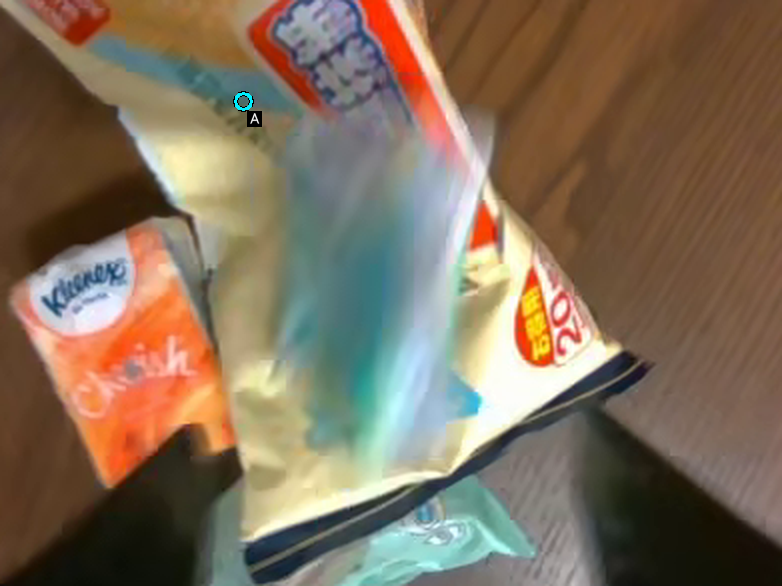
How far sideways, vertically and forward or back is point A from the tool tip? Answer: 1.5 inches left, then 1.1 inches up, then 4.5 inches forward
